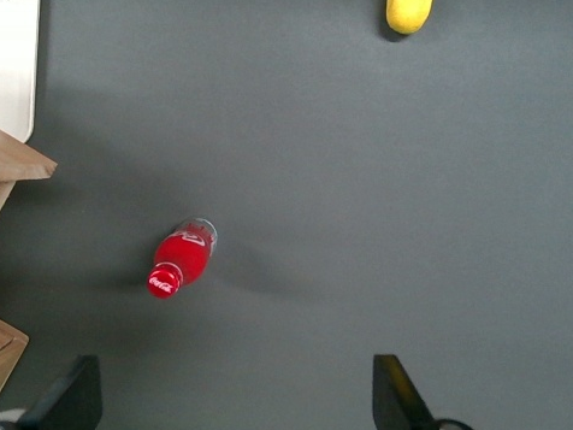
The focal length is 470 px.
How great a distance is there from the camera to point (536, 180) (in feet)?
1.937

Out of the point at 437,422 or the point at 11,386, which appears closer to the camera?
the point at 437,422

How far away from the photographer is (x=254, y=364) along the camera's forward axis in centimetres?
61.2

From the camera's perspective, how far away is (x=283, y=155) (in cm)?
56.9

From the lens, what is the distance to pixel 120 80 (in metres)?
0.544

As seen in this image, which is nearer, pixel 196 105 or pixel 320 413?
pixel 196 105

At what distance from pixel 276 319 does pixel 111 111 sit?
0.333 meters

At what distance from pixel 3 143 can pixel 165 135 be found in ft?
0.750

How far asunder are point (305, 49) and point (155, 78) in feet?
0.596

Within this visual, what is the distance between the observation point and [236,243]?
0.584 meters

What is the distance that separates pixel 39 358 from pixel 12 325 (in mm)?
55

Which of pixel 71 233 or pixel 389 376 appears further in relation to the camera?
pixel 71 233

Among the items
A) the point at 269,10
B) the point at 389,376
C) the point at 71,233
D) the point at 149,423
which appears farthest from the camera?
the point at 149,423

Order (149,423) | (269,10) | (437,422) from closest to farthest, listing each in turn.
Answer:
1. (437,422)
2. (269,10)
3. (149,423)

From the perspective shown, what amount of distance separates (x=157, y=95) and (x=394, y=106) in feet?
0.940

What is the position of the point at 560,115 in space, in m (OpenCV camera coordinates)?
(0.334, -0.122, 0.578)

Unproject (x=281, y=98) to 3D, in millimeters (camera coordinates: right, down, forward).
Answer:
(-7, -141, 557)

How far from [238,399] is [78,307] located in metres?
0.243

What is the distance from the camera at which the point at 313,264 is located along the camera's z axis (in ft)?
1.948

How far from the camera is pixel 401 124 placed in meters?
0.569

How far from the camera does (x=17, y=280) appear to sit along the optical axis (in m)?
0.580

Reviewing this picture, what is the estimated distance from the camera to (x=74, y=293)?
58.7 centimetres

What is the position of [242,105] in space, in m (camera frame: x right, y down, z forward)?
(-0.053, -0.132, 0.556)
